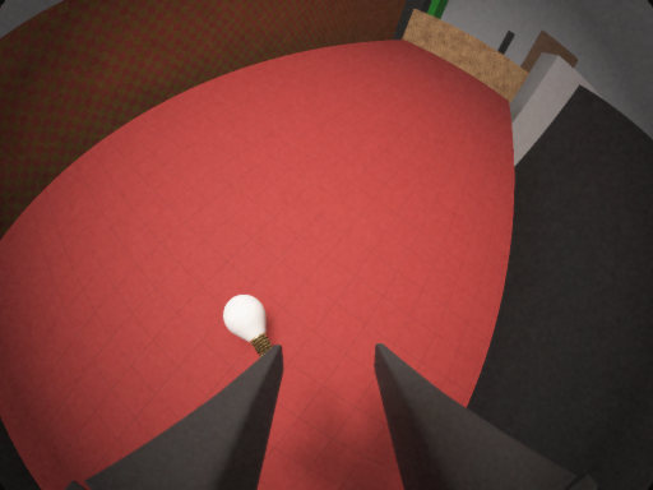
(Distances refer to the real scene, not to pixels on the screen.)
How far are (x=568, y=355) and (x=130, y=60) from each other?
1.034m

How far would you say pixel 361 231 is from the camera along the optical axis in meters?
0.297

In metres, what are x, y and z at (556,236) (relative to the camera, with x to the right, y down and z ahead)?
(0.701, -0.025, 0.538)

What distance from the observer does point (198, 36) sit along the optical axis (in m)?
0.370

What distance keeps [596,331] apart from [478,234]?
0.340 metres

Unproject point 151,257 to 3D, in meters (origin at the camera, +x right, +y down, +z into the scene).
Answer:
(-0.191, 0.013, 0.228)

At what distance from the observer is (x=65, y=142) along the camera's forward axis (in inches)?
10.32

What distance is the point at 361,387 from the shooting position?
0.686 feet

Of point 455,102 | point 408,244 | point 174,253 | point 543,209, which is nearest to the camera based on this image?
point 174,253

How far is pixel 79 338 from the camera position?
16.1 centimetres

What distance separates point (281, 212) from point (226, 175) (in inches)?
3.71

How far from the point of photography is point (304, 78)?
1.586ft

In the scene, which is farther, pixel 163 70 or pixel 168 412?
pixel 163 70

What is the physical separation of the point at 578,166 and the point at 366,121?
811mm

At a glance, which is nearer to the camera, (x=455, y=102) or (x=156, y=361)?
(x=156, y=361)

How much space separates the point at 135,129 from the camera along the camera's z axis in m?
0.319

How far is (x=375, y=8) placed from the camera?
759mm

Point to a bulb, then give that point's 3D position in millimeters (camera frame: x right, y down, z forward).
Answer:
[248, 322], at (-63, 62, 188)
